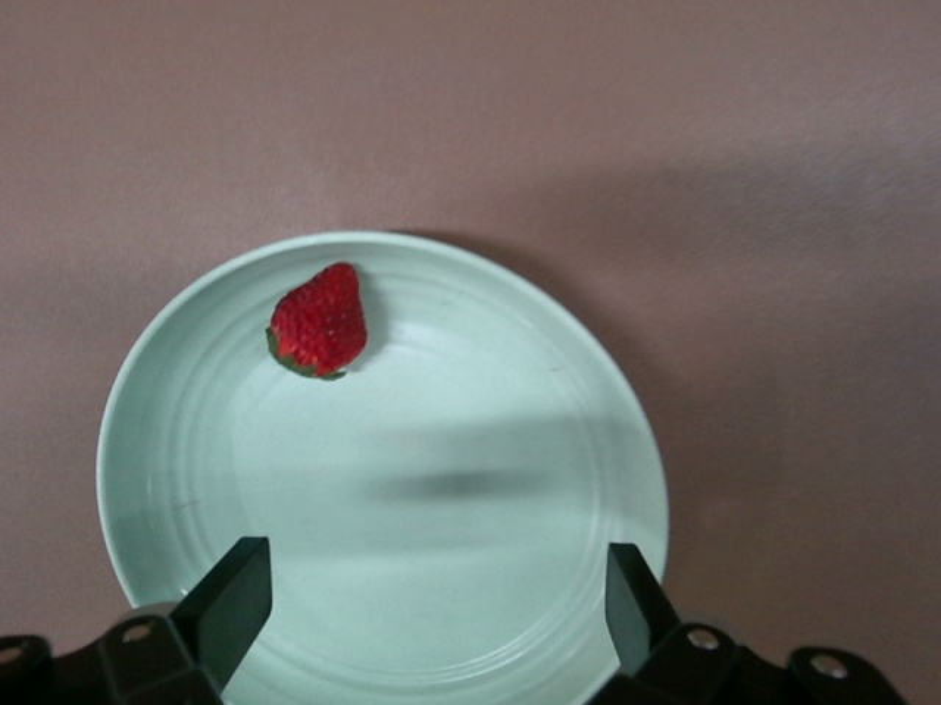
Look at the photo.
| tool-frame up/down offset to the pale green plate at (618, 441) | 3.3 cm up |
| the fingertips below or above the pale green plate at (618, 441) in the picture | below |
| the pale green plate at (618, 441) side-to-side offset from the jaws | 5.7 cm to the right |
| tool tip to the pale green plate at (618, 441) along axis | 2.6 cm |
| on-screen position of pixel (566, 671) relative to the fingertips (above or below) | below |
